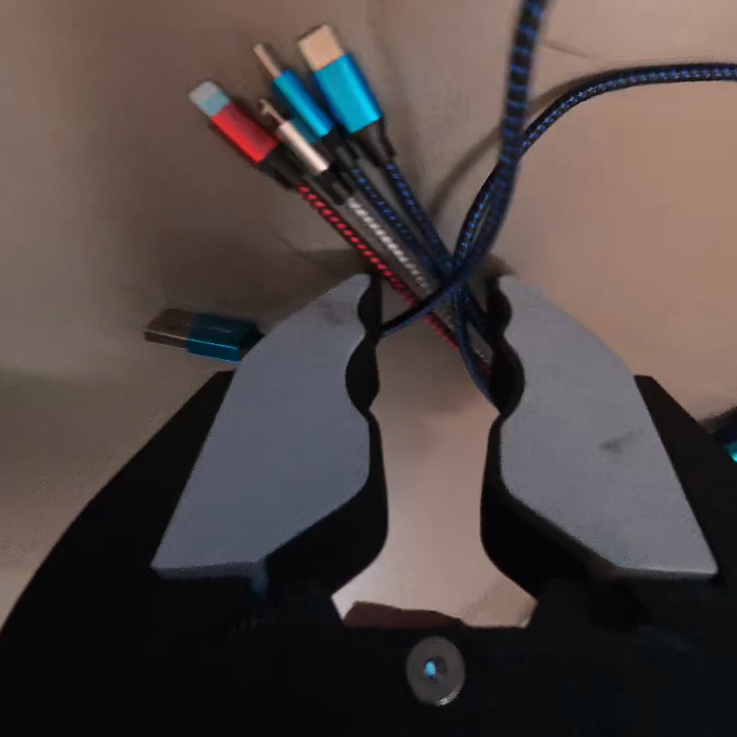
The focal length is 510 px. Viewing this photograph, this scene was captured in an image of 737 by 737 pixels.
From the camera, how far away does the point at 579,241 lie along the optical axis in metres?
0.13

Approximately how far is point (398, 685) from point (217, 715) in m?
0.02

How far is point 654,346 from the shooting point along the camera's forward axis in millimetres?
149

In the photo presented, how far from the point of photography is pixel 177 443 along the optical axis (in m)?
0.09

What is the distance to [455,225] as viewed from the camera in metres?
0.13

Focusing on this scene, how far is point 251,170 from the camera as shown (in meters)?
0.13

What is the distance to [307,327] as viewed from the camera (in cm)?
10.8

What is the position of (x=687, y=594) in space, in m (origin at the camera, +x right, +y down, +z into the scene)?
(0.038, 0.027, 0.059)

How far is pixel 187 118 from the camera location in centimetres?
12.2

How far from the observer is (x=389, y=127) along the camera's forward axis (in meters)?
0.12

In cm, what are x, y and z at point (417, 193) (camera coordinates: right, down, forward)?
(1.3, -4.6, 12.6)

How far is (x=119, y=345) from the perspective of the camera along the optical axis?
17.3 cm

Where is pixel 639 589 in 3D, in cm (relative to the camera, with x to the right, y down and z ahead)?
(3.3, 2.6, 6.1)
